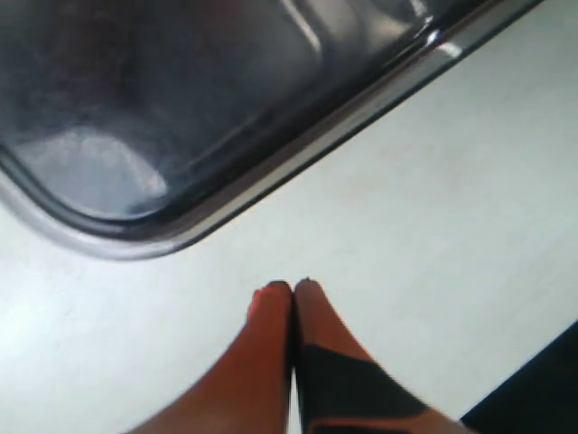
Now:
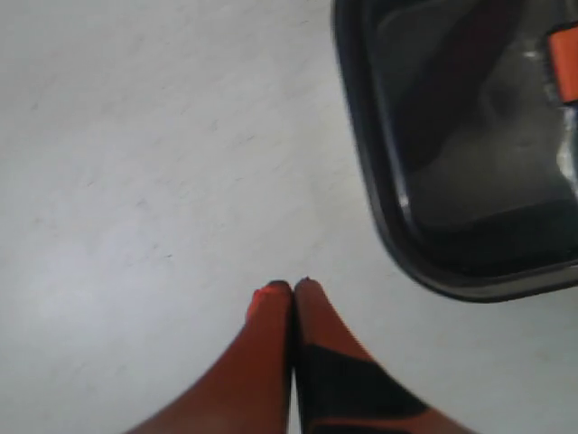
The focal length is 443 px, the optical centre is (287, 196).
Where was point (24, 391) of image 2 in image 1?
out of view
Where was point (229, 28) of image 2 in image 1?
out of view
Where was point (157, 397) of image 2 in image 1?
out of view
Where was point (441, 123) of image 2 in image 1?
[128, 51]
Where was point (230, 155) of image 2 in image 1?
out of view
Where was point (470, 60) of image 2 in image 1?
out of view
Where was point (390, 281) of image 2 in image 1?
[155, 247]
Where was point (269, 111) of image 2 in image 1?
out of view
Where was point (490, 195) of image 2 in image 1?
[218, 115]
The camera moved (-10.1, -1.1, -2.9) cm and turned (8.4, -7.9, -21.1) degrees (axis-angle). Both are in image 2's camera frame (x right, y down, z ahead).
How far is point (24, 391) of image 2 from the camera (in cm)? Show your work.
In image 1: out of view, so can't triangulate
Depth by eye ≈ 27.6 cm
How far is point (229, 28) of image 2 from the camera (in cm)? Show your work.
In image 1: out of view, so can't triangulate
Depth by eye ≈ 25.1 cm
